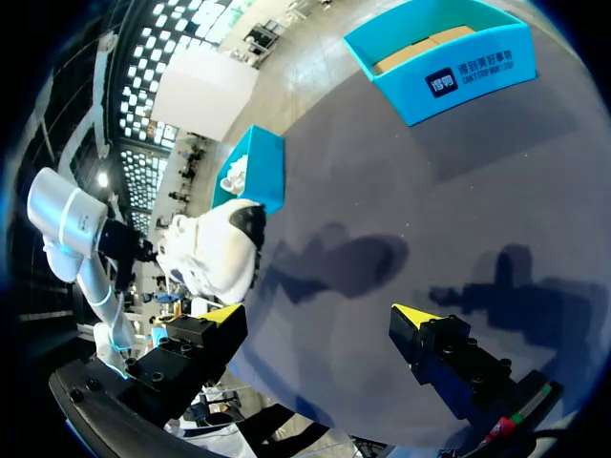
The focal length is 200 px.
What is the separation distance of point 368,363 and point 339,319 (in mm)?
113

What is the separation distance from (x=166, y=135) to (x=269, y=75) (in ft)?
14.43

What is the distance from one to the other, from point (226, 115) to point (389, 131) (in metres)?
6.18

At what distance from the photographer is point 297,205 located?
0.56m

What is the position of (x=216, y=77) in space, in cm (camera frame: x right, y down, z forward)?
(-285.8, -436.2, 375.4)

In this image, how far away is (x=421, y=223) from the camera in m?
0.30

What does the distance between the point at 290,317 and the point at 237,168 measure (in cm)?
57.1

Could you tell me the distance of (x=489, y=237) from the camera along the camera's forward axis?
21.7 centimetres

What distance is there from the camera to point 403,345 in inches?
3.62

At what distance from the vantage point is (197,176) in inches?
267.96

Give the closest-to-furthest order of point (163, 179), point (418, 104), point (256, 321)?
1. point (418, 104)
2. point (256, 321)
3. point (163, 179)

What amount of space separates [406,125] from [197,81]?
19.931ft

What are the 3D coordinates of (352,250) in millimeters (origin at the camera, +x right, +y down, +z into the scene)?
(68, 32, 399)

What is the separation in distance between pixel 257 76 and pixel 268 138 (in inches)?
256.14

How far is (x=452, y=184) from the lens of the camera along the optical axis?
269 millimetres

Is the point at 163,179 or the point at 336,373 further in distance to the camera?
the point at 163,179

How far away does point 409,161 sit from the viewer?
0.33 metres

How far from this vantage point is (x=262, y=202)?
1.903 feet

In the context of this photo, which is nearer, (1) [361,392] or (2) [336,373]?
(1) [361,392]

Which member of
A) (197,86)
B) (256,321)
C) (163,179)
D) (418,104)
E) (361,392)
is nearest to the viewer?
(418,104)

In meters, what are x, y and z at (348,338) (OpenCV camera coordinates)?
(0.060, 0.209, 0.363)

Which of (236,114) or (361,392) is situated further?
(236,114)

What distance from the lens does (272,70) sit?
3.95m
